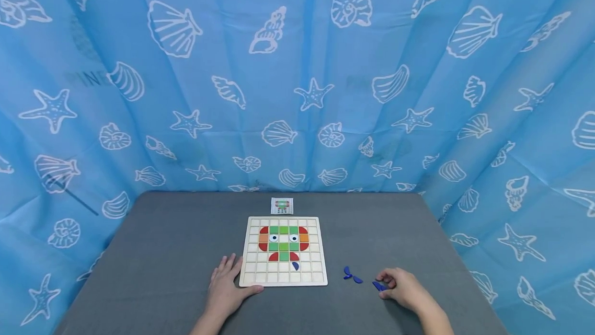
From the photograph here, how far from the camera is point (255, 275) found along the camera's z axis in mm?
593

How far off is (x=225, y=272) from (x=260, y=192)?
0.34 m

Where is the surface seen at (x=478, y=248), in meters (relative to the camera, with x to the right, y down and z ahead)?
(0.538, 0.267, 0.681)

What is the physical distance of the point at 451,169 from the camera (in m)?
0.80

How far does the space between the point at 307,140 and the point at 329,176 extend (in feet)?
0.58

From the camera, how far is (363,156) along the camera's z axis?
2.327 ft

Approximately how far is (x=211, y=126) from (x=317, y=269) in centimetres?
51.4

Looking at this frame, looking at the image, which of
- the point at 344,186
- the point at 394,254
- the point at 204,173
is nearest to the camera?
the point at 394,254

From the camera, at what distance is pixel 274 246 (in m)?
0.65

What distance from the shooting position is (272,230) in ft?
2.27

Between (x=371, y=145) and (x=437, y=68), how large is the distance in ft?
0.83

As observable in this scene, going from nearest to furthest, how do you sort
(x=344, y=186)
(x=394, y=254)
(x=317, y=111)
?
(x=317, y=111), (x=394, y=254), (x=344, y=186)

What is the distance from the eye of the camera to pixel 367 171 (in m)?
0.77

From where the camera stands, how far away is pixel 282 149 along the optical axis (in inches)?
26.79

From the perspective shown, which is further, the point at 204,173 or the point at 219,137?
the point at 204,173

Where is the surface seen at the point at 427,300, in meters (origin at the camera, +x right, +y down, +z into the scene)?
(0.260, 0.297, 0.456)

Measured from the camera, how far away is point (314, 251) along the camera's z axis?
0.65 meters

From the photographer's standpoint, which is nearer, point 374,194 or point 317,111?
point 317,111

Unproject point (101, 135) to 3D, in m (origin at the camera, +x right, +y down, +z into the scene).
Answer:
(-0.522, -0.096, 0.602)

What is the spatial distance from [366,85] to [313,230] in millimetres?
472

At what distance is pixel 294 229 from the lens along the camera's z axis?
0.70 m

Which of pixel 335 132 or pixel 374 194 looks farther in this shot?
pixel 374 194

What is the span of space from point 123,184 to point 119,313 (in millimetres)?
386
